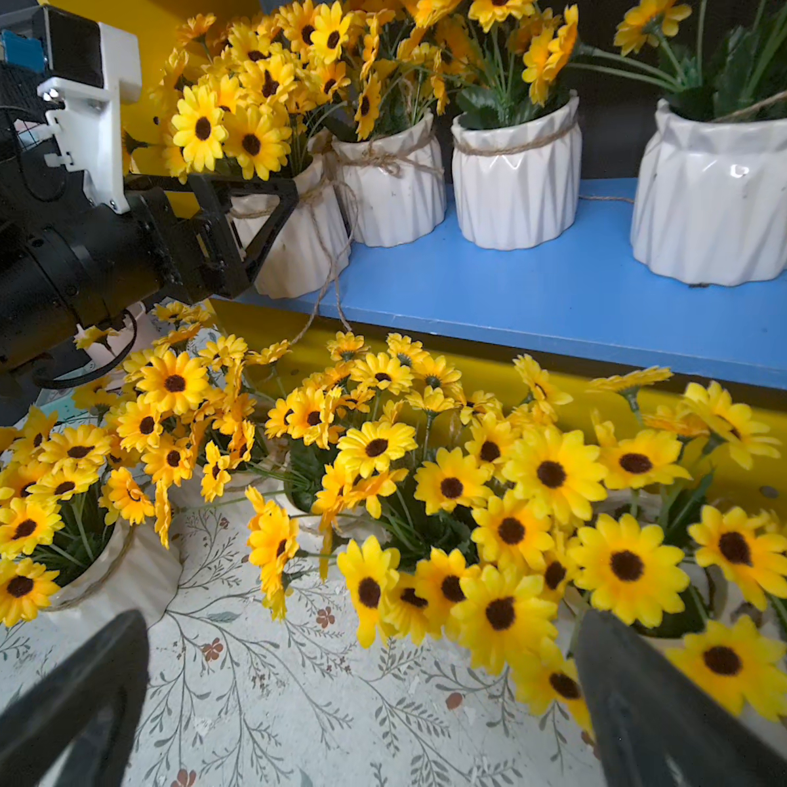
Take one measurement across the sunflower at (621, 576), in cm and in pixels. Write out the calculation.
Actual size ≈ 3.6 cm
Edges: (591, 602), (661, 543)
Apparent size = √((661 − 591)² + (602 − 543)²) = 92 px
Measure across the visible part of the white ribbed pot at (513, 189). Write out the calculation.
Actual size ≈ 8.8 cm
Edges: (454, 180), (580, 167)
Apparent size = √((580 − 454)² + (180 − 167)²) = 127 px
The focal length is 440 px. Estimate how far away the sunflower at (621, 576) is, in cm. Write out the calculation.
Distance from the camera = focal length × actual size / apparent size = 440 × 3.6 / 92 = 17.2 cm
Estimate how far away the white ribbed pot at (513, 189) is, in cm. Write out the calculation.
Distance from the camera = focal length × actual size / apparent size = 440 × 8.8 / 127 = 30.5 cm
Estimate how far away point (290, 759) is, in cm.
27.2
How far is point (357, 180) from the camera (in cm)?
36.3
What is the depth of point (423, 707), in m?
0.274
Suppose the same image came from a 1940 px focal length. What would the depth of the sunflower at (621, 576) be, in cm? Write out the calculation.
Distance from the camera = focal length × actual size / apparent size = 1940 × 3.6 / 92 = 75.9 cm
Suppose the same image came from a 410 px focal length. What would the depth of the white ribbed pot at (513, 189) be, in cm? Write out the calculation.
Distance from the camera = focal length × actual size / apparent size = 410 × 8.8 / 127 = 28.4 cm
